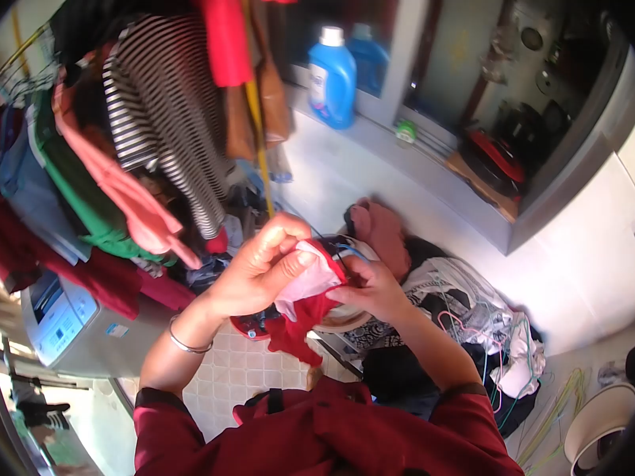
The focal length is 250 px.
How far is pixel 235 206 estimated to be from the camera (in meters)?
1.320

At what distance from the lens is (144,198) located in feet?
1.122

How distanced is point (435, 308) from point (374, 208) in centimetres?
32.7

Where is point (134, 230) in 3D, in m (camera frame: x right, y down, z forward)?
(-0.358, -0.013, 0.381)

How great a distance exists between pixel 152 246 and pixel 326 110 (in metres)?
0.584

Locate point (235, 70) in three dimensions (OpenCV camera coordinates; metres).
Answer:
(-0.175, -0.363, 0.416)

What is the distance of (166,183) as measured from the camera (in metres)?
0.419

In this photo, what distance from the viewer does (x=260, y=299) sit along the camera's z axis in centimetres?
20.5

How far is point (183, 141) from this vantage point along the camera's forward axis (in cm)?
42.6

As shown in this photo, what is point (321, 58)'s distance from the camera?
52.4cm

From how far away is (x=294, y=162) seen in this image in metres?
0.955

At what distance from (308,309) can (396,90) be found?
2.003 feet

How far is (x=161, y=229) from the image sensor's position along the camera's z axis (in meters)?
0.413

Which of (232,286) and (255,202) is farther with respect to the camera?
(255,202)

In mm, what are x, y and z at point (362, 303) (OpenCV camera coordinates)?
(53, 78, 281)

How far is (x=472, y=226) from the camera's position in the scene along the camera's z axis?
55.1 cm

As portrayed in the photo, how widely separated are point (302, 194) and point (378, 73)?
61.2 cm

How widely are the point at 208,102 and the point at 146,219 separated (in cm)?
35.1

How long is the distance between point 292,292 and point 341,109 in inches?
22.50
